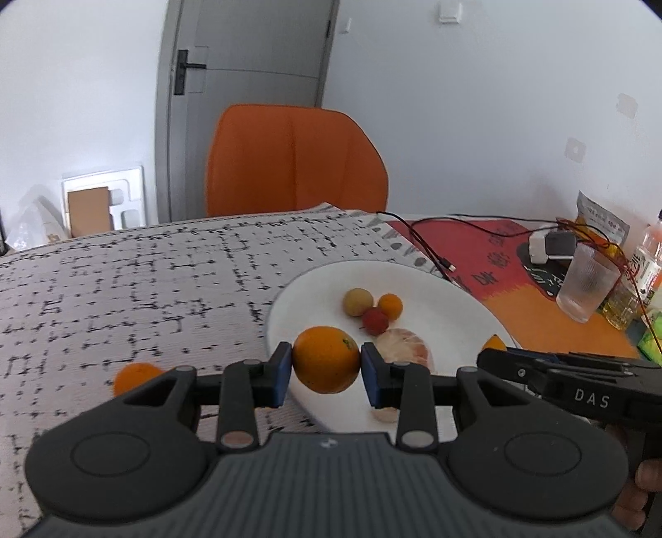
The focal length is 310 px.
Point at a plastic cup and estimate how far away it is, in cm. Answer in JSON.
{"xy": [591, 277], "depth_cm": 33.2}
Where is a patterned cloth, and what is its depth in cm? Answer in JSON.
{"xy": [169, 296], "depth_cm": 26.8}
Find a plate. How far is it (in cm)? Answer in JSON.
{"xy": [454, 324], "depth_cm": 27.8}
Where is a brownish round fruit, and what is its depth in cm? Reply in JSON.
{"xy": [357, 299], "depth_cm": 27.1}
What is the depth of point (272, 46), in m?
1.240
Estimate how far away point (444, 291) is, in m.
0.294
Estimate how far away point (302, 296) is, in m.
0.255
